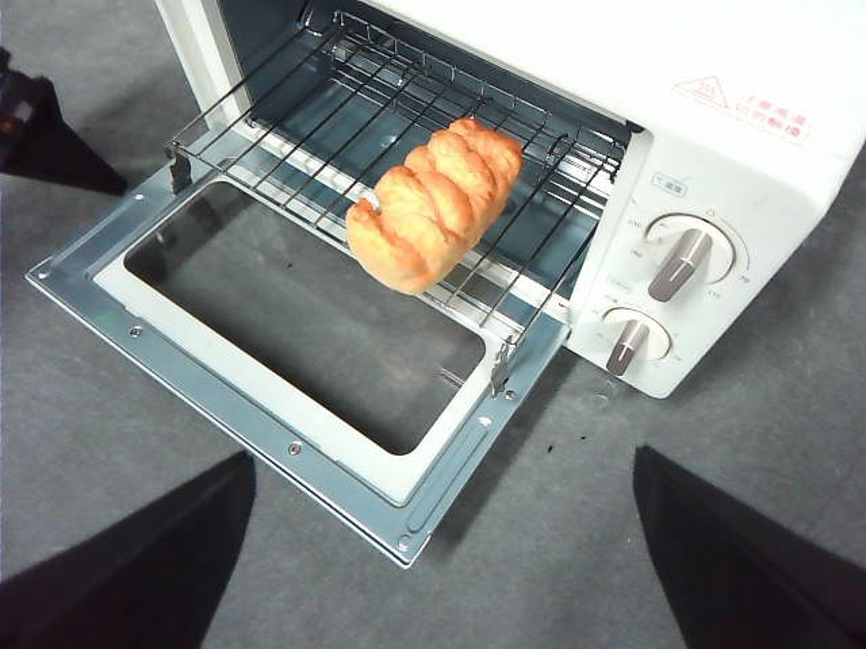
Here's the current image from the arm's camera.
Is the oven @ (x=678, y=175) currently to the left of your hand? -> No
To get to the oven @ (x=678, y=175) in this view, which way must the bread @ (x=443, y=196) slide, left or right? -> Right
